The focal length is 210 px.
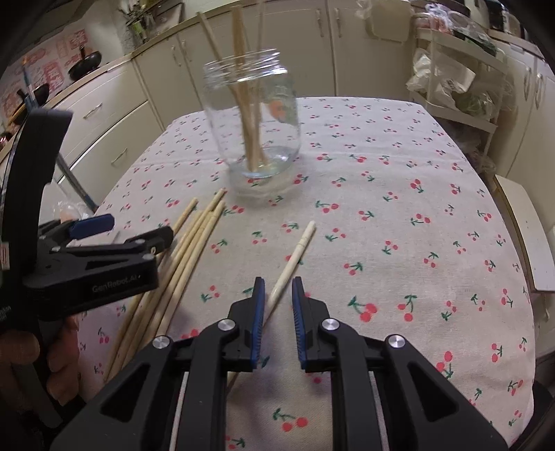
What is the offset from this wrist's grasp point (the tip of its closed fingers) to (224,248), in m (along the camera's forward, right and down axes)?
(0.031, -0.043, -0.024)

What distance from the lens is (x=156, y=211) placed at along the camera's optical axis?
0.670 ft

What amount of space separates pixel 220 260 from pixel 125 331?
0.102m

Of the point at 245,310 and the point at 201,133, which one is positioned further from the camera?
the point at 201,133

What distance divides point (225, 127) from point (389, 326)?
7.50 inches

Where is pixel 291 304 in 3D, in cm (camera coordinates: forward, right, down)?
(12.6, 0.7, 4.4)

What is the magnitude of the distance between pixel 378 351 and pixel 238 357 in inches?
2.02

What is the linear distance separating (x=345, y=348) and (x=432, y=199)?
0.535 feet

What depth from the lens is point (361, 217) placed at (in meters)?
0.158

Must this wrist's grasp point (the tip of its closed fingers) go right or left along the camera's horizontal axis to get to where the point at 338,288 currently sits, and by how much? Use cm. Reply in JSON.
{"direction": "right", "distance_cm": 3.5}

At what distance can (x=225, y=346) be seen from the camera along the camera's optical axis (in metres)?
0.068

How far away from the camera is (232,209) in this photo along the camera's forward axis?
0.612 feet

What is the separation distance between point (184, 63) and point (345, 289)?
1269 mm

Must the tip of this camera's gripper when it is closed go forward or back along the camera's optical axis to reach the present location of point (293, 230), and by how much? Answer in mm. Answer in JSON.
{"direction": "forward", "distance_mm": 32}

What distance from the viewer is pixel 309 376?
0.095m

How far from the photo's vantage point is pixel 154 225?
0.191 m

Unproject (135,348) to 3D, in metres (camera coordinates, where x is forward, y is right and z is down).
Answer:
(0.113, -0.105, 0.085)

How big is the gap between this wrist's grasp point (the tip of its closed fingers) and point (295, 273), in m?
0.017

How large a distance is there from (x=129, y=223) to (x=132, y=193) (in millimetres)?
64

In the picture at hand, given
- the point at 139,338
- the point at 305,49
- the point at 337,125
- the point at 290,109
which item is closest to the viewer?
the point at 139,338

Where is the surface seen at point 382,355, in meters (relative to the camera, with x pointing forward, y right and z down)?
(0.062, 0.038, 0.045)

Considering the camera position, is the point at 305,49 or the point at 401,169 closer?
the point at 401,169

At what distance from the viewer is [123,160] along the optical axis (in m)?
0.952

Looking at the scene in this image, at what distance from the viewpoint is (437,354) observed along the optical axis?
0.083 metres

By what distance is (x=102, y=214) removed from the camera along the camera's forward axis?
0.741ft

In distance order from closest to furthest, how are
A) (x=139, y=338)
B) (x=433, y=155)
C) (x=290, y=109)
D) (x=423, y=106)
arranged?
(x=139, y=338), (x=290, y=109), (x=433, y=155), (x=423, y=106)

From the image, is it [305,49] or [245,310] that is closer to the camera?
[245,310]
